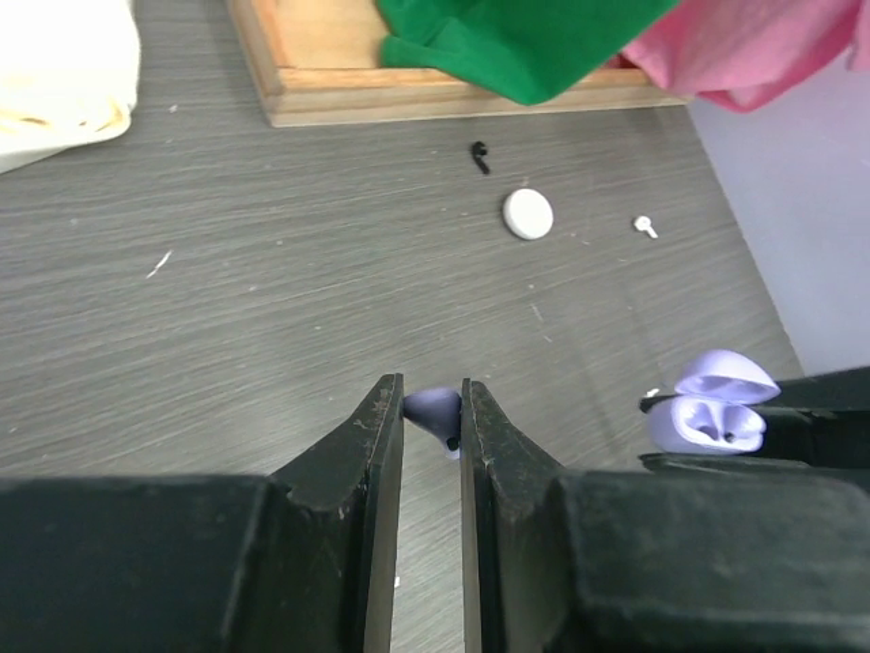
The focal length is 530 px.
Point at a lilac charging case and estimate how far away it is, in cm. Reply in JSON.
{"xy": [711, 421], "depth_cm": 22.0}
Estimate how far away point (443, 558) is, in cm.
38.7
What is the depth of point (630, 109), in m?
0.644
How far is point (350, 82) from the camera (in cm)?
40.0
